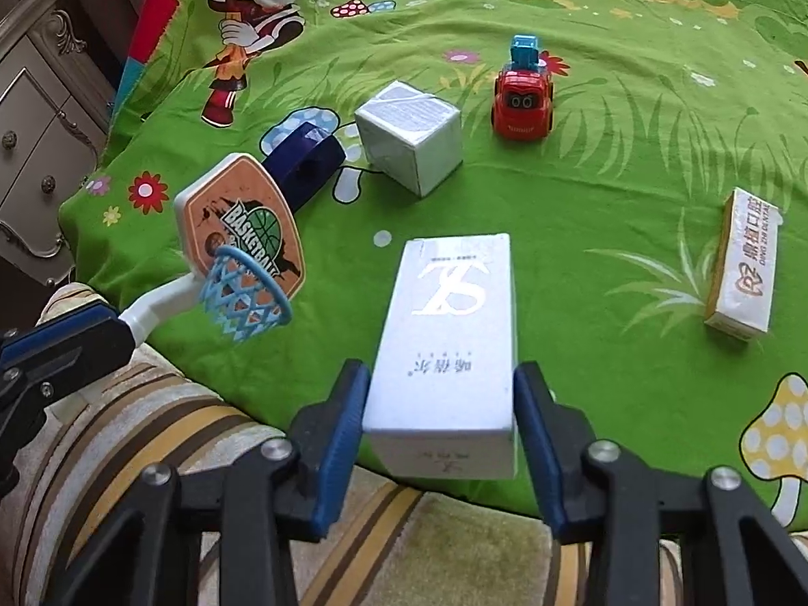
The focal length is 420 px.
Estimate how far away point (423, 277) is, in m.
0.145
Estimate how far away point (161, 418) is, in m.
0.132
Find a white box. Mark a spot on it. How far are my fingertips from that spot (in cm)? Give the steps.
Where the fingertips would meet: pixel (446, 376), depth ≈ 12.9 cm
White box: pixel (437, 413), depth ≈ 10.3 cm
Ahead = object depth - fingertip depth = 10.3 - 12.9 = -2.6 cm
Right of the fingertips ≈ -0.2 cm
Down from the fingertips ≈ 0.3 cm
Total distance = √(ahead² + right² + down²) = √((-2.6)² + (-0.2)² + 0.3²) = 2.6 cm
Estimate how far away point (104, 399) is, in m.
0.129
